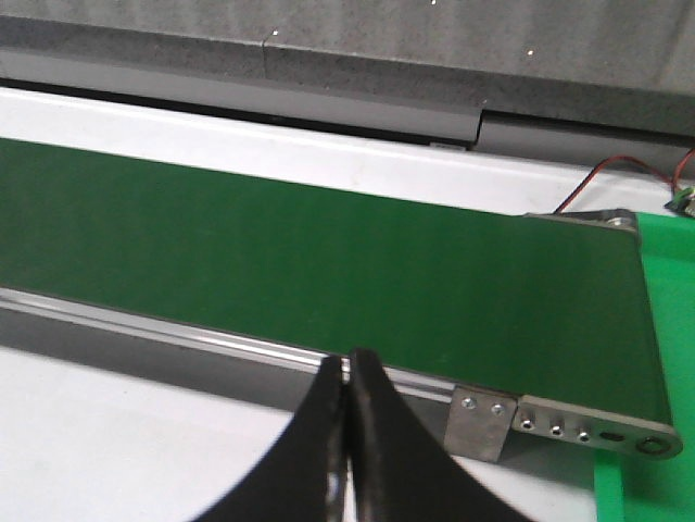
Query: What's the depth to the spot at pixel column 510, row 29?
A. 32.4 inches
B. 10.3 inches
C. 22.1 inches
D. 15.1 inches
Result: C.
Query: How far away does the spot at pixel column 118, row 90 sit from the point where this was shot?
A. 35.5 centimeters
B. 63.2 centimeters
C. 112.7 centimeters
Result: B.
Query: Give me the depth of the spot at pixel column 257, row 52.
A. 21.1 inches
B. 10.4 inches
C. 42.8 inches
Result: A.
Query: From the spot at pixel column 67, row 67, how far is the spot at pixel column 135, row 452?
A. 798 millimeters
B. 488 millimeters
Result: B.
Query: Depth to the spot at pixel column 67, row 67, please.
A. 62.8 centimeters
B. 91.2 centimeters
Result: A.
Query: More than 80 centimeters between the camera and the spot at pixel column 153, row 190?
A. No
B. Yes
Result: A.
